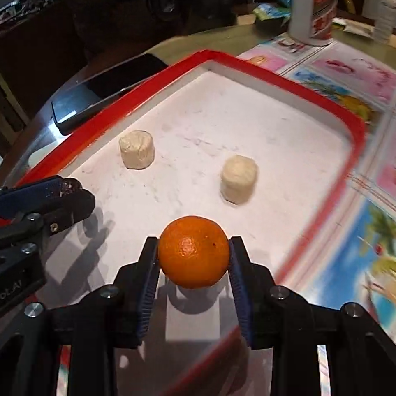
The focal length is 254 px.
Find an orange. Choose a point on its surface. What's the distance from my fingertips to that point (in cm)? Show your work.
Where the fingertips would meet: at (194, 251), depth ~ 12.9 cm
Orange: at (192, 251), depth ~ 10.2 cm
Ahead = object depth - fingertip depth = 10.2 - 12.9 = -2.7 cm
Right of the fingertips ~ -0.1 cm
Down from the fingertips ~ -0.8 cm
Straight-line distance = sqrt(ahead**2 + right**2 + down**2) = sqrt((-2.7)**2 + (-0.1)**2 + (-0.8)**2) = 2.8 cm
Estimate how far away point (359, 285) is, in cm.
14.1
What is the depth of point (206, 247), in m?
0.103
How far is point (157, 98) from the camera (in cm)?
26.2
